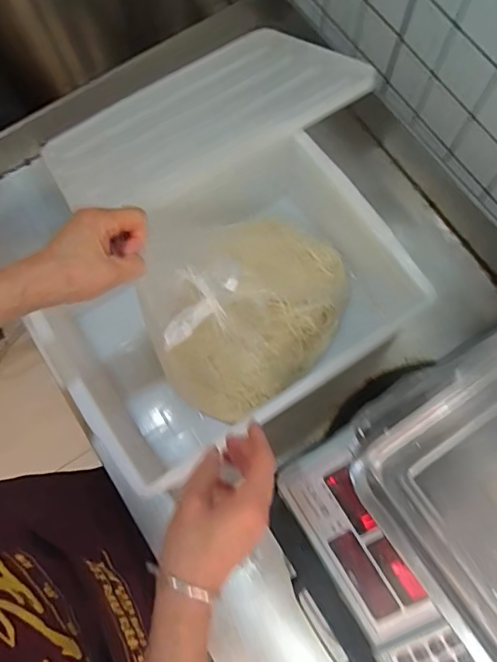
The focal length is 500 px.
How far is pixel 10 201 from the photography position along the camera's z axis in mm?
793

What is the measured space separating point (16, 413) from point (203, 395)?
98.9 centimetres

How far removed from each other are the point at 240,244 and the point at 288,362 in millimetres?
164

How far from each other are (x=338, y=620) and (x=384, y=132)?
65.1cm

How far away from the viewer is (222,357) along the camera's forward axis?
2.015ft

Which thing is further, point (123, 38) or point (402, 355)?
point (123, 38)

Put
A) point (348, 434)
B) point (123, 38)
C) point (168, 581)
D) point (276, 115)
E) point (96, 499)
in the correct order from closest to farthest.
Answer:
point (168, 581), point (348, 434), point (276, 115), point (96, 499), point (123, 38)

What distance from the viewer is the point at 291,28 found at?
0.790 m

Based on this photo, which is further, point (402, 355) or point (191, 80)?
point (191, 80)

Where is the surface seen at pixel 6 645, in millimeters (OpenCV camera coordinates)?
(-141, 183, 289)

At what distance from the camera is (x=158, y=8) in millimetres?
909

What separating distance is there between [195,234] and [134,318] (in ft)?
0.519

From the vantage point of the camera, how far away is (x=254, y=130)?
64.8cm

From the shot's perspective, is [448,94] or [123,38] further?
[123,38]

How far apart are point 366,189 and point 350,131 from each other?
0.090m

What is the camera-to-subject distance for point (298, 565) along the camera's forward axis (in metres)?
0.561

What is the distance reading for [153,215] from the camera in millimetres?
609

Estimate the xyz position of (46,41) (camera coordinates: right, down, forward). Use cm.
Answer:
(-34.7, -49.6, 85.2)

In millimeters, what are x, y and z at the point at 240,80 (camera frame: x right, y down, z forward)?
(-12, -369, 734)

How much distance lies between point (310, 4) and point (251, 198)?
0.643m

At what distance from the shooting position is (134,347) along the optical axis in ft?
2.305

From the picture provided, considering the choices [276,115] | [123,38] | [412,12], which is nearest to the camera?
[276,115]

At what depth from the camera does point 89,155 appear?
2.426 feet
